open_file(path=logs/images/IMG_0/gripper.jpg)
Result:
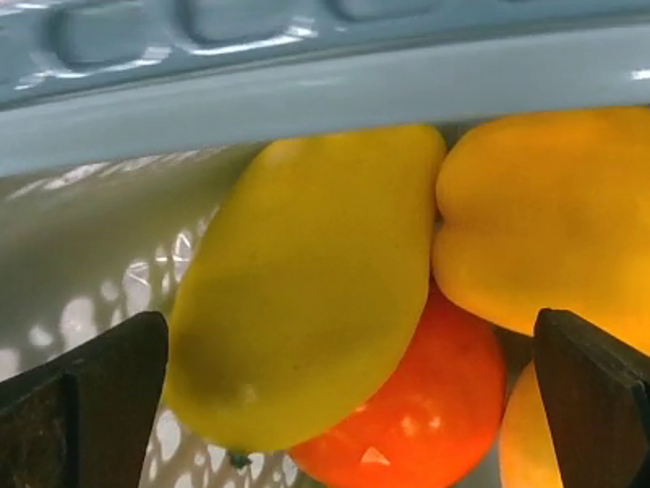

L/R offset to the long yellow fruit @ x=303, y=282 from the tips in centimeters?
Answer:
1.0 cm left
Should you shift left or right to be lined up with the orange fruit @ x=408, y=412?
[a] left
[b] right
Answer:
[b] right
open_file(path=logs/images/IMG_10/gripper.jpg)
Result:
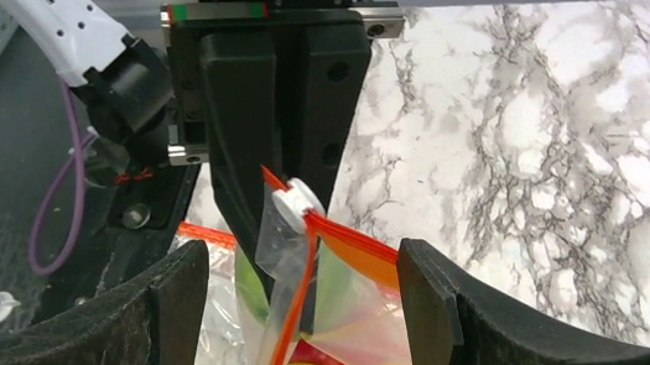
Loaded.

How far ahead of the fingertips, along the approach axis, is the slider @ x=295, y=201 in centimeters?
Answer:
1.4 cm
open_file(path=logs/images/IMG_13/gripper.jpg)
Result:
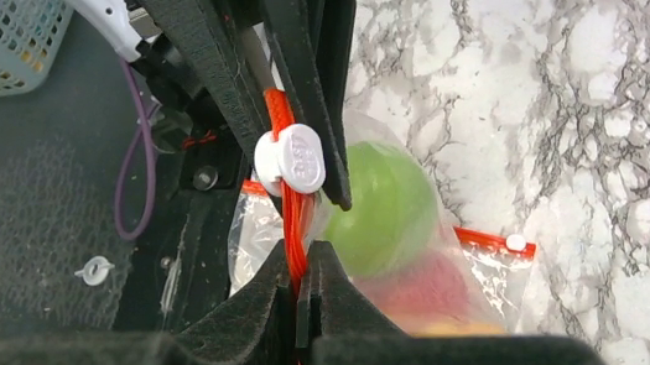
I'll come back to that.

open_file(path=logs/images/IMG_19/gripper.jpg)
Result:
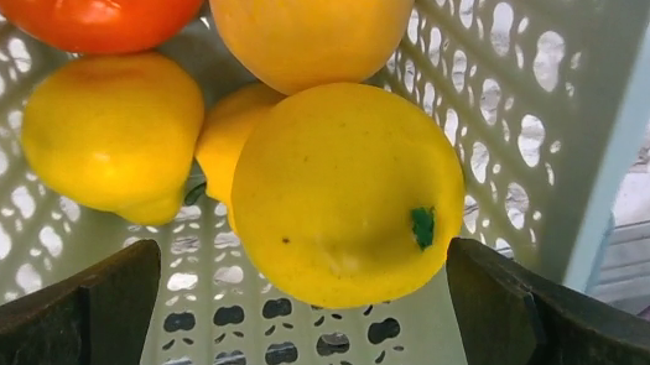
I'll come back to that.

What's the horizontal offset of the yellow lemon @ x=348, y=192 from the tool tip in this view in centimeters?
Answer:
1.4 cm right
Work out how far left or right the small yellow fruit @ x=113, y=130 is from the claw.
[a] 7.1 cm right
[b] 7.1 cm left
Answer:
[b] 7.1 cm left
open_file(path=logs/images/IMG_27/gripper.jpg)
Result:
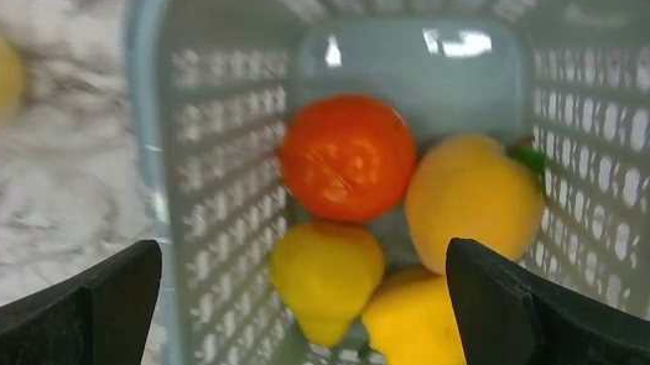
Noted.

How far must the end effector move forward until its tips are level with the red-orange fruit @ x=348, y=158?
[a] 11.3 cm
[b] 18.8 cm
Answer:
[a] 11.3 cm
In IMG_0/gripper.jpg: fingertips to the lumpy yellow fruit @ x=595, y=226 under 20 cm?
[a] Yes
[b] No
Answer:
[a] Yes
